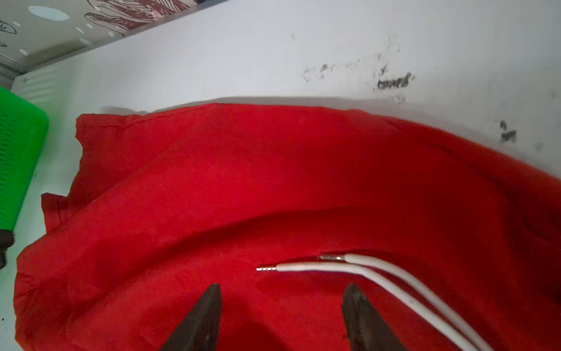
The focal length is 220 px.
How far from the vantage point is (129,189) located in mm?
221

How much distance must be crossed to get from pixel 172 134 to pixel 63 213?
17.3 cm

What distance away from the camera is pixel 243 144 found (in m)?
0.204

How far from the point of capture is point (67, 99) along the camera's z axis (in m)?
0.390

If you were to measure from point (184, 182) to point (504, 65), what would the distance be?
0.263m

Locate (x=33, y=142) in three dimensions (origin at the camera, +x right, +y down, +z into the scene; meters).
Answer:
(-0.409, -0.052, 0.375)

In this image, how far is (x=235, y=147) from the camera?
0.205m

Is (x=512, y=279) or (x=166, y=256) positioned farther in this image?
(x=166, y=256)

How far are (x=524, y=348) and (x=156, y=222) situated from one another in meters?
0.268

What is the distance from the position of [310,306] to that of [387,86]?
167 mm

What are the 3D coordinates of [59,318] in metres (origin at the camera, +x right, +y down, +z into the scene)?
(-0.209, 0.126, 0.219)

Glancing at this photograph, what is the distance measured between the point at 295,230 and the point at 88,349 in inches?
7.81

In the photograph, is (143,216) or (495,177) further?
(143,216)

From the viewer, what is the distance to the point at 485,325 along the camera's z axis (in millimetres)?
122

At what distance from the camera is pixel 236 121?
0.705 ft

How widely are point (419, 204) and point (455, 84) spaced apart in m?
0.090

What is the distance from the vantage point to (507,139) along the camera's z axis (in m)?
0.144

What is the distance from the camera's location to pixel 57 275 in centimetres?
24.9

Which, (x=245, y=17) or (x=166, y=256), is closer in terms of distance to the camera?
(x=166, y=256)

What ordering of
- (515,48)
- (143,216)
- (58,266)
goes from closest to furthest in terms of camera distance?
(515,48)
(143,216)
(58,266)

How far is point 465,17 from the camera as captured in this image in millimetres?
167

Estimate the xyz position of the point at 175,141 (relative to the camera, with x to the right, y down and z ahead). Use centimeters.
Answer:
(-10.6, -3.2, 22.7)

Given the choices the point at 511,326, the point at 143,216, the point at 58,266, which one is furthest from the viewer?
the point at 58,266
